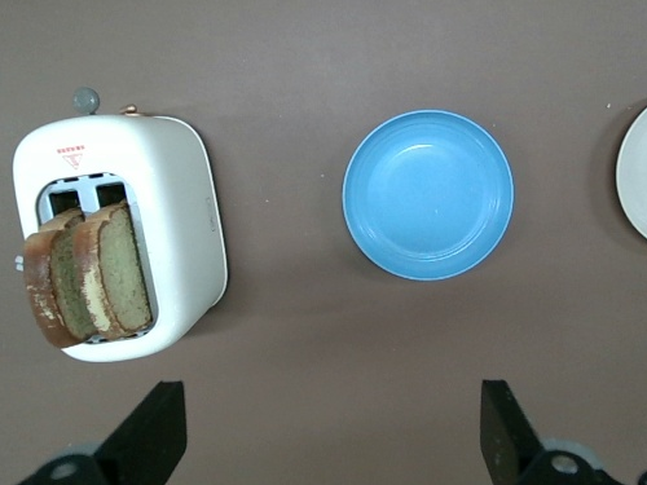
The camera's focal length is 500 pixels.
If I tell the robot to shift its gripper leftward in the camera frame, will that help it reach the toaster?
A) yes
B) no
A) yes
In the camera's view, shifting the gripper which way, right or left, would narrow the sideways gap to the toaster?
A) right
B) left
B) left
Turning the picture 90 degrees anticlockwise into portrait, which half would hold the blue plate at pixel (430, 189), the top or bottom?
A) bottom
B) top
B) top
